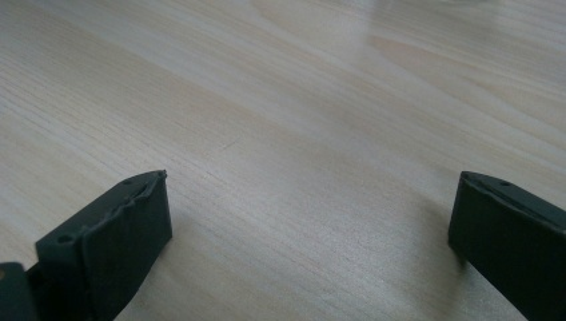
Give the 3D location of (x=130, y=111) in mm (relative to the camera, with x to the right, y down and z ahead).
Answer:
(-63, -21, 120)

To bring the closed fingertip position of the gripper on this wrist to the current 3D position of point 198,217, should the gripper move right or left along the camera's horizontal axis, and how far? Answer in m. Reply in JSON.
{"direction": "left", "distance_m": 0.038}

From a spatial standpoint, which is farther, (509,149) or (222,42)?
(222,42)

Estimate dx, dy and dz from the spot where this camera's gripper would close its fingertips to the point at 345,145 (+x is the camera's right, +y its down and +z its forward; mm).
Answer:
(16, -15, 2)

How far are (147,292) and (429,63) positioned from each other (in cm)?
14.6

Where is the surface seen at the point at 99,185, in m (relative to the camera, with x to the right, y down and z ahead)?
(-0.067, 0.009, 0.105)

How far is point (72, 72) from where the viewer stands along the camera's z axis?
12.9cm

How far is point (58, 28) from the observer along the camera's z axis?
0.142 metres

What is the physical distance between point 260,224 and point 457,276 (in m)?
0.066

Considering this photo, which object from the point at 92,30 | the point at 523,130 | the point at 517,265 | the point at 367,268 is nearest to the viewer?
the point at 517,265

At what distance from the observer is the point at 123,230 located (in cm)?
6.4

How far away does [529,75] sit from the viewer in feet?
0.428

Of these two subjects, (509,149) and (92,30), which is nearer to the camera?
(509,149)

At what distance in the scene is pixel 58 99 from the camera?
4.82 inches

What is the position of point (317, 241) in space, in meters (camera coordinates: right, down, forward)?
(0.012, 0.027, 0.097)

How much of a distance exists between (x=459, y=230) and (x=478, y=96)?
0.074 metres

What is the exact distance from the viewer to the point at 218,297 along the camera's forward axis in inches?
3.51

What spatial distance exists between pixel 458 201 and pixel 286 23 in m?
0.113

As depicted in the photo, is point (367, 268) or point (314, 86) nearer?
point (367, 268)

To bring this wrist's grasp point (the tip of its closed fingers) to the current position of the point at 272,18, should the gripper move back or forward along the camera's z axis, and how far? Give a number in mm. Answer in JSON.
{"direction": "forward", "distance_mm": 34}

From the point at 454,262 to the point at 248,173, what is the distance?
0.076 metres

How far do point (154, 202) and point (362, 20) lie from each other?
0.430ft

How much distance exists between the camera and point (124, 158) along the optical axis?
11.0 centimetres

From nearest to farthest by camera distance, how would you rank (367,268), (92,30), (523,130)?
1. (367,268)
2. (523,130)
3. (92,30)

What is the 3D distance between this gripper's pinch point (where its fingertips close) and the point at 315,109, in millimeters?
32

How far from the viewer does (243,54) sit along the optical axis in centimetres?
13.5

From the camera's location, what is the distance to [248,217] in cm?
10.1
